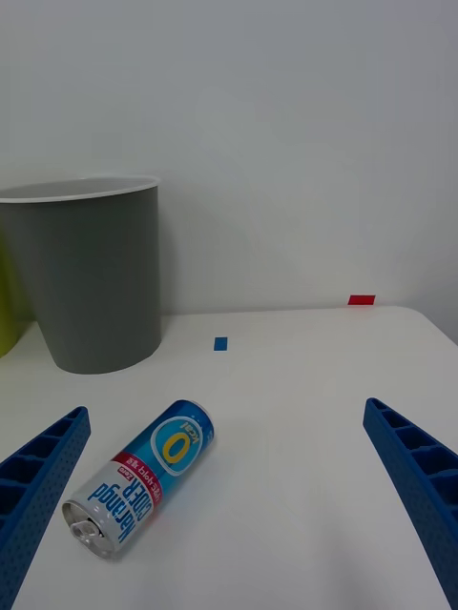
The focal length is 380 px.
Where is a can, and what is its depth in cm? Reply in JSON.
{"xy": [143, 481], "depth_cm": 28.5}
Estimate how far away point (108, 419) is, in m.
0.414
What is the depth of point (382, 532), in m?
0.286
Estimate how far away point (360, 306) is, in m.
0.652
